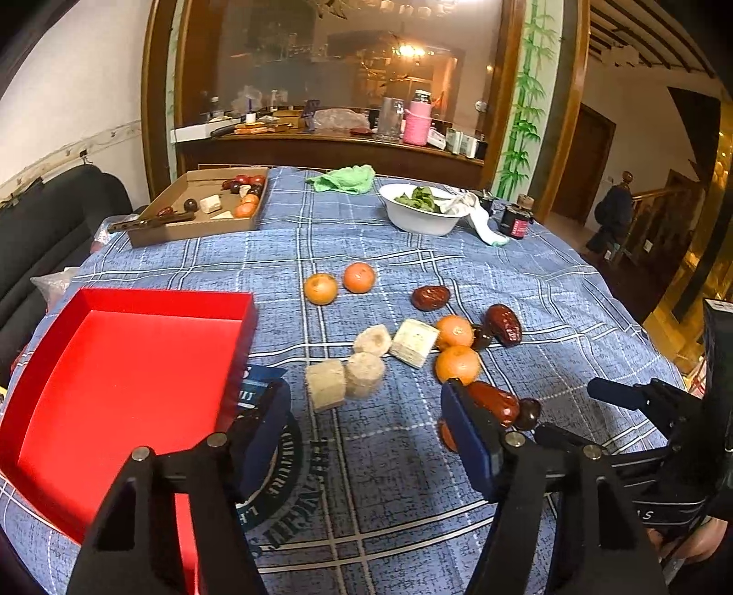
What's the range from the camera to the spot at pixel [375, 490]?
5.7 inches
How far off is the spot at pixel [379, 420] from the spot at pixel [305, 493]?
2.9 inches
Please report the distance between the lens and the spot at pixel [534, 352].
10.2 inches
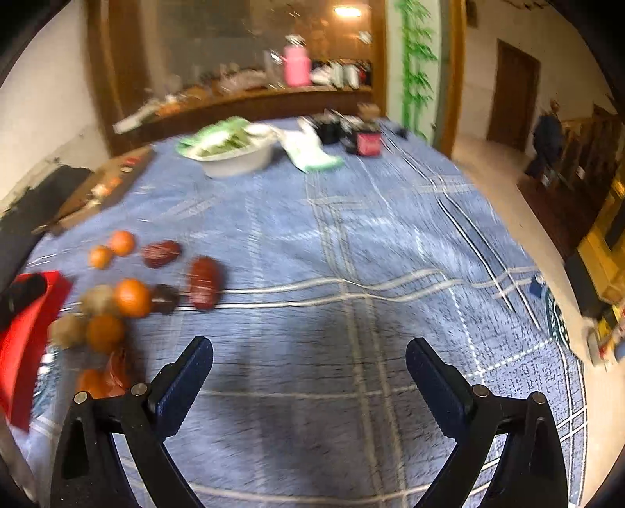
What's the range from the camera to the spot at pixel [150, 194]?
13.6 inches
How far off is the spot at pixel [379, 406] from the spot at pixel [421, 133]?
38.0 inches
Please report the distance between the lens and the spot at pixel [421, 133].
29.6 inches
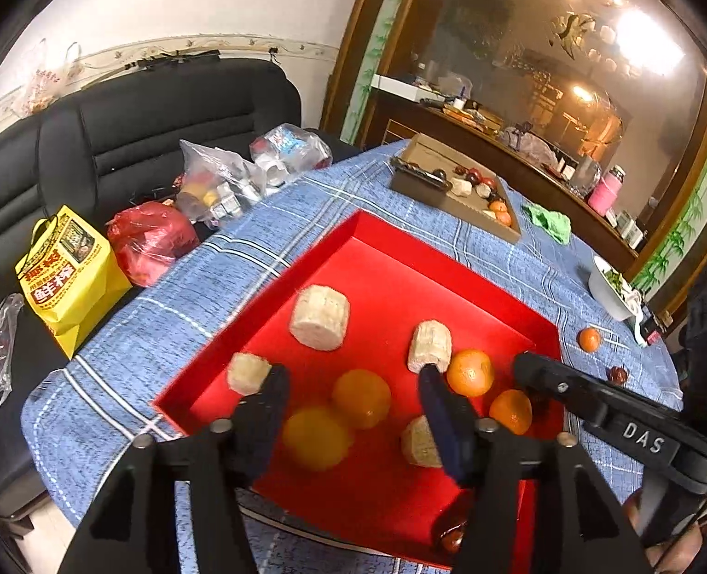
What's the range from the camera to the spot at pixel [366, 440]?
5.8 inches
How far off is the spot at pixel [456, 116] from the spot at pixel [366, 440]?
40.4 inches
Please report the distance between the lens and the spot at pixel [178, 100].
25.4 inches
